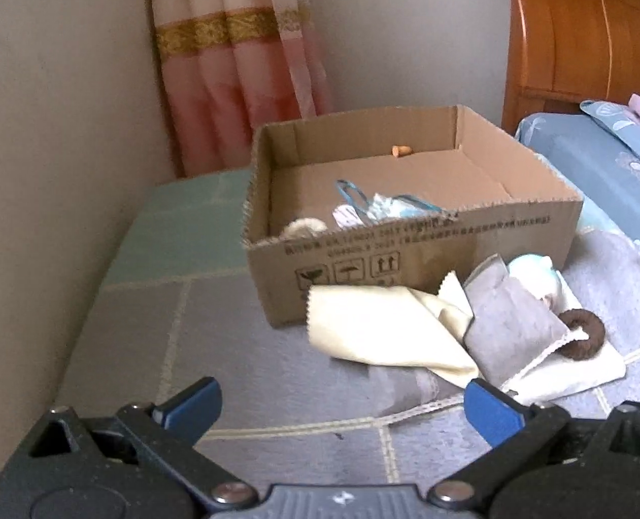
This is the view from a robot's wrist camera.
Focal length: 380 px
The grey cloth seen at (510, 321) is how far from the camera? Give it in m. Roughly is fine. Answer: 0.22 m
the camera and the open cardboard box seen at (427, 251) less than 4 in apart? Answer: no
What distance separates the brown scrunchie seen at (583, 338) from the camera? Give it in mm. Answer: 207 mm
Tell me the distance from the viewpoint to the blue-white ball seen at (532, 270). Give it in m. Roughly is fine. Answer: 0.23 m
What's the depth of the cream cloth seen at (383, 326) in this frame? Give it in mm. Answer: 222 mm
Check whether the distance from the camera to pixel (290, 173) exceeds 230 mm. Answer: yes
